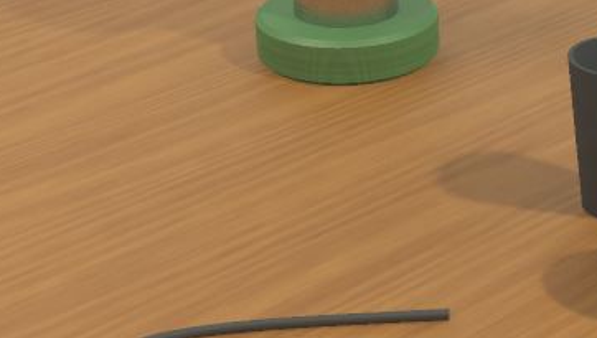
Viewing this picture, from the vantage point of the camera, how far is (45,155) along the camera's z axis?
118.7 cm

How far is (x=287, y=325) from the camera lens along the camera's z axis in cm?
96.6

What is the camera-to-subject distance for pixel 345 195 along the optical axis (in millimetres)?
1111

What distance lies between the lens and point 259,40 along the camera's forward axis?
4.260 ft

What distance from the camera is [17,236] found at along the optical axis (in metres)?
1.086

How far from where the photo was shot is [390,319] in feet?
3.166

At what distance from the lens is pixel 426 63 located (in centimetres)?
128.7

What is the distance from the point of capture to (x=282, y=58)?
50.18 inches
